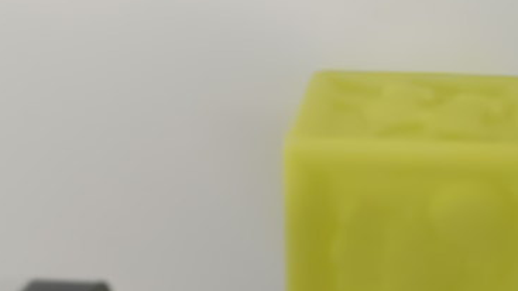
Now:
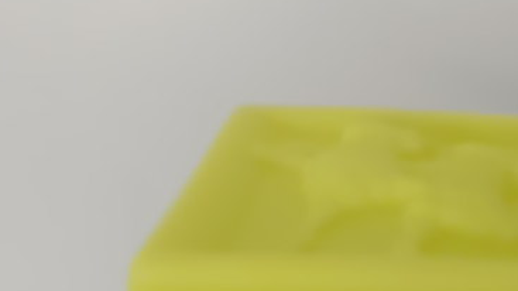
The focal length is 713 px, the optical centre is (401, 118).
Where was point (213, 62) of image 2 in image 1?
[115, 195]
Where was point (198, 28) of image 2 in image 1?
[86, 143]
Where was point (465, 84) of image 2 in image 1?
out of view
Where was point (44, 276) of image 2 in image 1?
out of view
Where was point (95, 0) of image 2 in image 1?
out of view
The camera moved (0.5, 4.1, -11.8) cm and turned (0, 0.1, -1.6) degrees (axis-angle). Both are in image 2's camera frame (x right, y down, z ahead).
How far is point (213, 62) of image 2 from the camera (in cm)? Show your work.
In image 1: (115, 195)
Lens distortion: small
With the camera's turn undone = (115, 195) rotated by (0, -0.1, 1.6) degrees = (112, 187)
Shift in y = 187 - 62 = 125 px
Pixels from centre = 187 - 118 = 69 px
Depth = (focal length × move down - pixels from centre × move ahead) / shift = (713 × 4.1 - 69 × (-11.8)) / 125 = (2923.3 - (-814.2)) / 125 = 3737.5 / 125 = 29.9 cm
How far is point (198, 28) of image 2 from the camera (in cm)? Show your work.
In image 1: (86, 143)
Lens distortion: small
With the camera's turn undone = (86, 143) rotated by (0, -0.1, 1.6) degrees = (84, 134)
Shift in x = 84 - 198 = -114 px
Pixels from centre = 84 - 401 = -317 px
Depth = (focal length × move right - pixels from centre × move ahead) / shift = (713 × 0.5 - (-317) × (-11.8)) / (-114) = (356.5 - 3740.6) / (-114) = -3384.1 / (-114) = 29.7 cm
